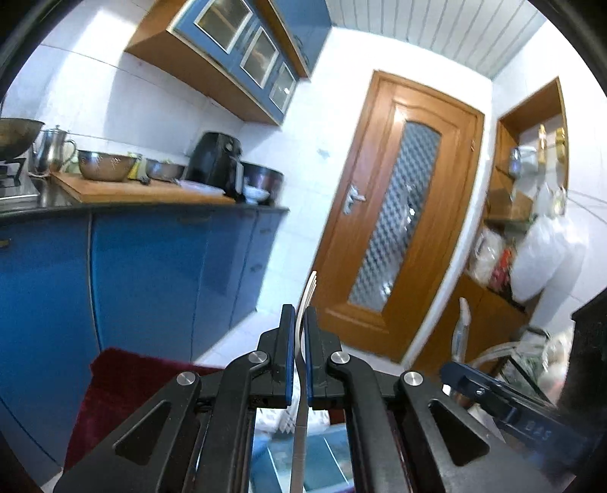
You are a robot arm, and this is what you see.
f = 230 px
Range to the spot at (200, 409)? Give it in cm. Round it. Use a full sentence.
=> In camera coordinates, the spot at (200, 409) has a depth of 6 centimetres.
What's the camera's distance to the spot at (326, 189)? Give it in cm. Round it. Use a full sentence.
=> Measured from the camera, the spot at (326, 189) is 146 centimetres away.
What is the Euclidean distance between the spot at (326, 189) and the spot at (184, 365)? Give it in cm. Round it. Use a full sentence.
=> A straight line from the spot at (326, 189) to the spot at (184, 365) would be 132 centimetres long.
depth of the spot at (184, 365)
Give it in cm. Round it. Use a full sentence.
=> The spot at (184, 365) appears at a camera distance of 35 centimetres.
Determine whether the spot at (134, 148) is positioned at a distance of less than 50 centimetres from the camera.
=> No.
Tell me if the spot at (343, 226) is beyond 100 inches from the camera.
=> No.
